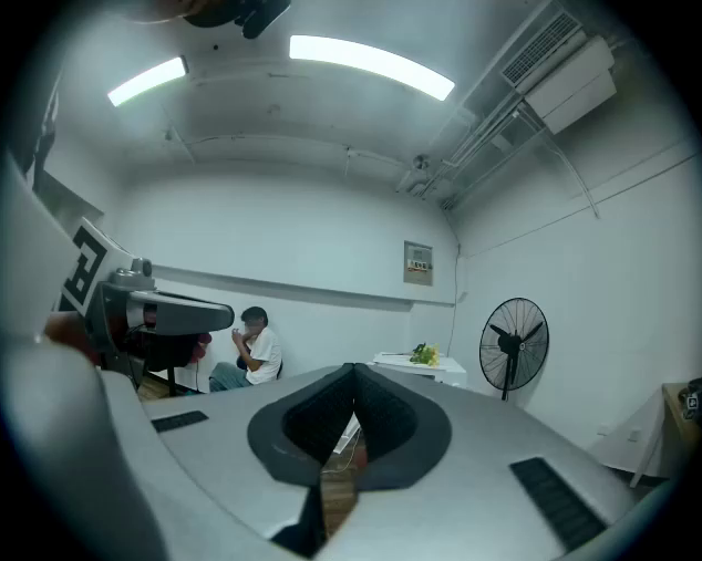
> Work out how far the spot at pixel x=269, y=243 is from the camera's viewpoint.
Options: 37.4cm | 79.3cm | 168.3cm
168.3cm
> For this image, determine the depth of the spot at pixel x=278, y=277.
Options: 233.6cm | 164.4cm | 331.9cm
164.4cm
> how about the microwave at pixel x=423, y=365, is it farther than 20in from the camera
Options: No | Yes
Yes
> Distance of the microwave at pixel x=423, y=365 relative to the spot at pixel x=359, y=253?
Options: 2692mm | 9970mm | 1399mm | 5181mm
1399mm
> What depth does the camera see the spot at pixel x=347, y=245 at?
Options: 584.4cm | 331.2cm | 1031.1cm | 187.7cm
187.7cm
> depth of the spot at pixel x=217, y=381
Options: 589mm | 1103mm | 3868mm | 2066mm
1103mm
